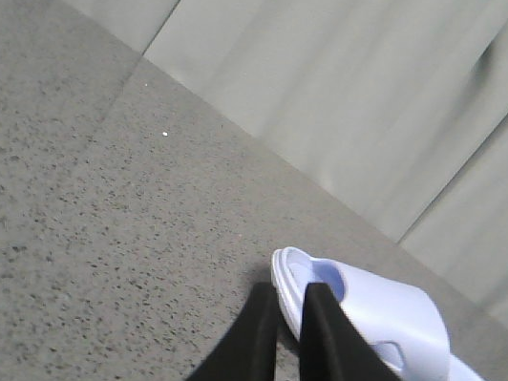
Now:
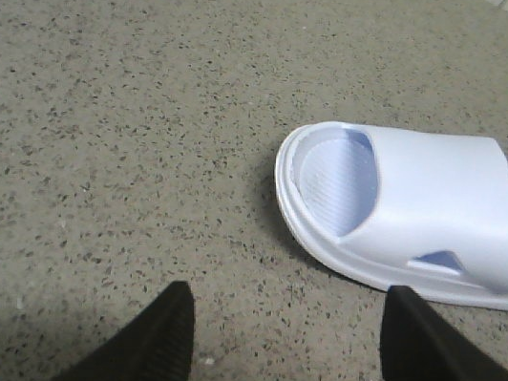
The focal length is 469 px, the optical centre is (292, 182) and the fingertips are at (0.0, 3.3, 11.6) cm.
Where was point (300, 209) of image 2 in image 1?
[292, 287]
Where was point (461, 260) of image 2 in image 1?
[403, 352]
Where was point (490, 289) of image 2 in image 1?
out of view
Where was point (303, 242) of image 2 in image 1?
[291, 315]
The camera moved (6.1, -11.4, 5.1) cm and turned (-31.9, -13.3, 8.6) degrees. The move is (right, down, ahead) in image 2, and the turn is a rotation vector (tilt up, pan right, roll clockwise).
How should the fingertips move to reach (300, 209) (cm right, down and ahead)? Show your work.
Same point in image 1: (292, 287)
Lens distortion: small
Without the rotation = (292, 287) rotated by (31.9, 13.3, -8.6) degrees = (403, 6)
Disparity in y = 6 - 209 = -203 px
Pixels from centre = 6 - 182 = -176 px
Depth = (focal length * move down - pixels from centre * move ahead) / disparity = (469 * (-11.4) - (-176) * 5.1) / (-203) = (-5346.6 - (-897.6)) / (-203) = -4449 / (-203) = 21.9 cm
Right of the camera = (x - centre x) * depth / focal length = (300 - 292) * 21.9 / 469 = 0.4 cm
Down from the camera = (y - centre y) * depth / focal length = (209 - 182) * 21.9 / 469 = 1.3 cm
Offset = (right, down, depth) - fingertips = (0.4, 1.3, 21.9) - (0.0, 3.3, 11.6) = (0.4, -2.0, 10.3) cm
Between the fingers? no
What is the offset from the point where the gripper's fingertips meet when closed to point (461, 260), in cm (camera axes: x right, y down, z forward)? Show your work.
Same point in image 1: (403, 352)
Lens distortion: small
Without the rotation = (403, 352) rotated by (31.9, 13.3, -8.6) degrees = (529, 57)
Disparity in y = 57 - 260 = -203 px
Pixels from centre = 57 - 182 = -125 px
Depth = (focal length * move down - pixels from centre * move ahead) / disparity = (469 * (-11.4) - (-125) * 5.1) / (-203) = (-5346.6 - (-637.5)) / (-203) = -4709.1 / (-203) = 23.2 cm
Right of the camera = (x - centre x) * depth / focal length = (461 - 292) * 23.2 / 469 = 8.4 cm
Down from the camera = (y - centre y) * depth / focal length = (260 - 182) * 23.2 / 469 = 3.9 cm
Offset = (right, down, depth) - fingertips = (8.4, 3.9, 23.2) - (0.0, 3.3, 11.6) = (8.4, 0.6, 11.6) cm
Between the fingers? no
